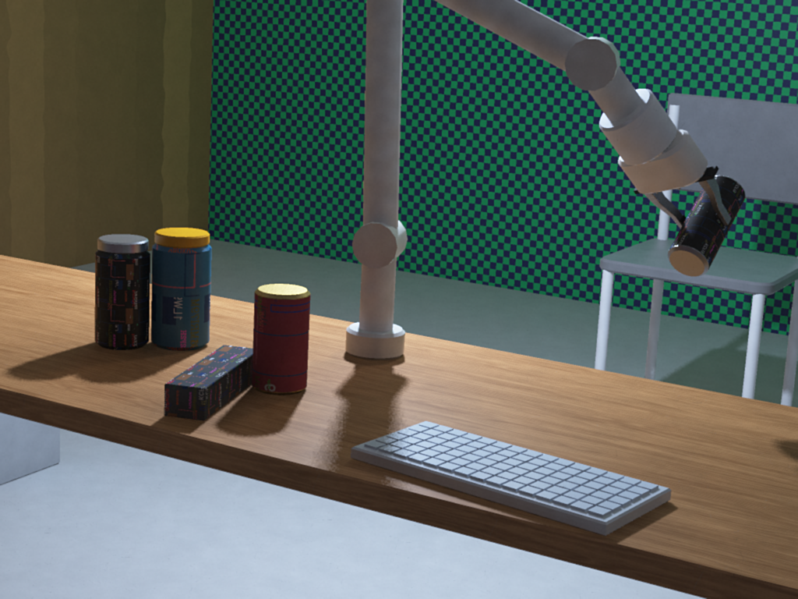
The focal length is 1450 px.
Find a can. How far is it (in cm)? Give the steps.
Position in the image: (280, 339)
Edge pixels: (279, 395), (282, 284)
Size in the image = √((282 - 279)² + (395 - 284)²) = 111 px
Physical size ≈ 13.1 cm
Distance from the camera = focal length · physical size / size in the image = 1450 · 13.1 / 111 = 171.1 cm
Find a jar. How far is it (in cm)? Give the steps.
Position in the image: (181, 288)
Edge pixels: (180, 350), (182, 228)
Size in the image = √((182 - 180)² + (350 - 228)²) = 122 px
Physical size ≈ 15.9 cm
Distance from the camera = focal length · physical size / size in the image = 1450 · 15.9 / 122 = 189.0 cm
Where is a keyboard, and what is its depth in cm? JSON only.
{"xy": [514, 476], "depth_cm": 142.5}
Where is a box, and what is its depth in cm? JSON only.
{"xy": [209, 384], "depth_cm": 161.1}
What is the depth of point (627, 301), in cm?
515.1
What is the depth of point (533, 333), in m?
4.724
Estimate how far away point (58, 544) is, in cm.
283.4
